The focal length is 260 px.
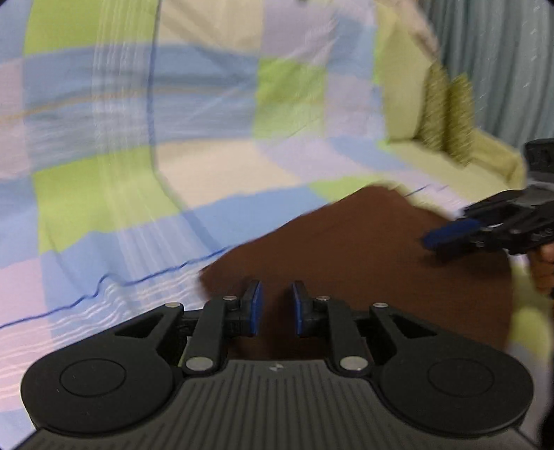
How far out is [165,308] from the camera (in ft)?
0.283

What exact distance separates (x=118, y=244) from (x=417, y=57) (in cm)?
92.7

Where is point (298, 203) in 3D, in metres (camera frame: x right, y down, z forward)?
(0.026, -0.026, 0.319)

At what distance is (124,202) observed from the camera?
0.889 feet

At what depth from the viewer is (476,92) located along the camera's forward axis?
3.406ft

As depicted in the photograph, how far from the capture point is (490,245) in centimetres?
16.5

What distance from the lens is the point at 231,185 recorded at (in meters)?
0.329

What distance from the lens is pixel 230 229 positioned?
10.43 inches

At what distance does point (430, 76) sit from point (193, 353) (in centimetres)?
108.2

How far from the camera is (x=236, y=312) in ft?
0.322

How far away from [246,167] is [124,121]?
185 millimetres

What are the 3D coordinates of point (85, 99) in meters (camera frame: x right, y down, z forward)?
(-0.222, -0.146, 0.218)

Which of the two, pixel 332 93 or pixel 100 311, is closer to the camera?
pixel 100 311

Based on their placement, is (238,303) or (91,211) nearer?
(238,303)

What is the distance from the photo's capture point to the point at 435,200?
398mm

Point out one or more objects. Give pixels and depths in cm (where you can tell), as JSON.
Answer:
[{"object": "brown garment", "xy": [348, 249]}, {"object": "grey-green curtain", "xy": [506, 67]}, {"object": "checked bedsheet", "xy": [207, 171], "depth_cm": 34.6}, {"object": "green patterned pillow", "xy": [442, 112], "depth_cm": 80.6}]

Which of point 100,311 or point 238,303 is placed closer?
point 238,303

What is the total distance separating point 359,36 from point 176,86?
16.31 inches
